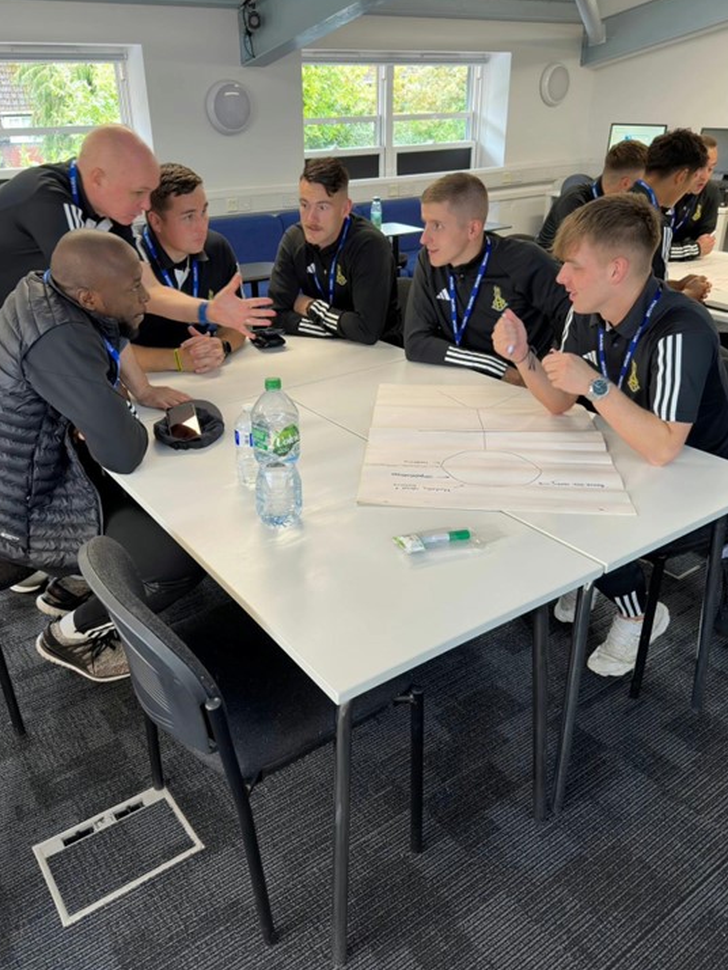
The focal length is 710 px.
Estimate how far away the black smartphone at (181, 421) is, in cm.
193.9
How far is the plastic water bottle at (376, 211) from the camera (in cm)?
598.8
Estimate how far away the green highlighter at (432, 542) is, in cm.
139.6
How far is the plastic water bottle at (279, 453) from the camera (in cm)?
156.6
